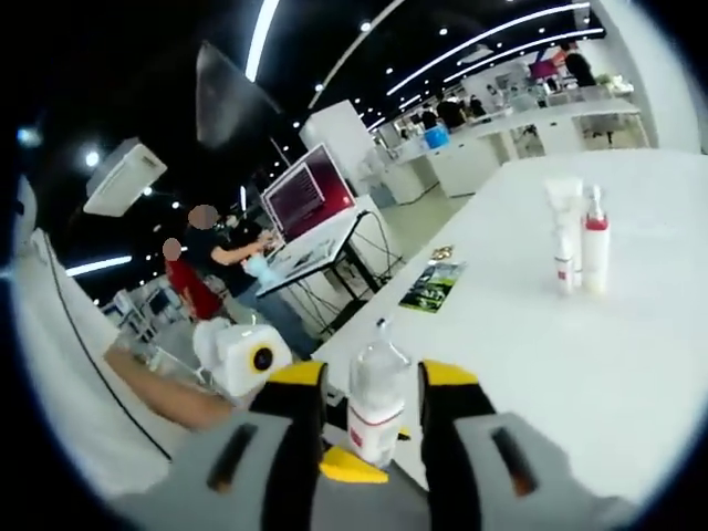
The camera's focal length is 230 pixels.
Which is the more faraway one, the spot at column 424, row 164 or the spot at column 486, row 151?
spot at column 424, row 164
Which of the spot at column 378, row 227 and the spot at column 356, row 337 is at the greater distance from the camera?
spot at column 378, row 227
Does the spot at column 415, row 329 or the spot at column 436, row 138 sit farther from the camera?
spot at column 436, row 138
